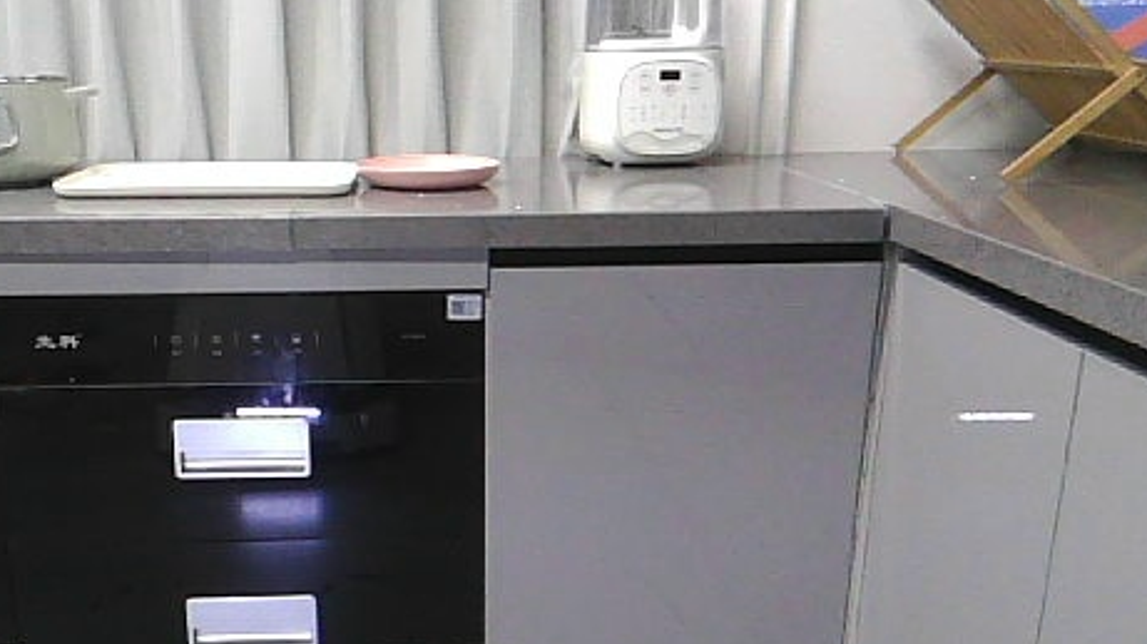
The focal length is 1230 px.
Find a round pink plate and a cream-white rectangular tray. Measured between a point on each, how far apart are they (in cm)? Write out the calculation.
Round pink plate: at (421, 170), depth ≈ 158.1 cm
Cream-white rectangular tray: at (133, 177), depth ≈ 165.1 cm
Gap across the image ≈ 38.7 cm
Depth gap = 165.1 - 158.1 = 7.0 cm
Total distance = sqrt(gap across the image^2 + depth gap^2) = sqrt(38.7^2 + 7.0^2) = 39.3 cm
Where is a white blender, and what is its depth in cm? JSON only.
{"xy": [653, 41], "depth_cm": 178.6}
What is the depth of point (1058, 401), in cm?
107.1
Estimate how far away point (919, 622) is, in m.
1.378
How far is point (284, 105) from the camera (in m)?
1.971
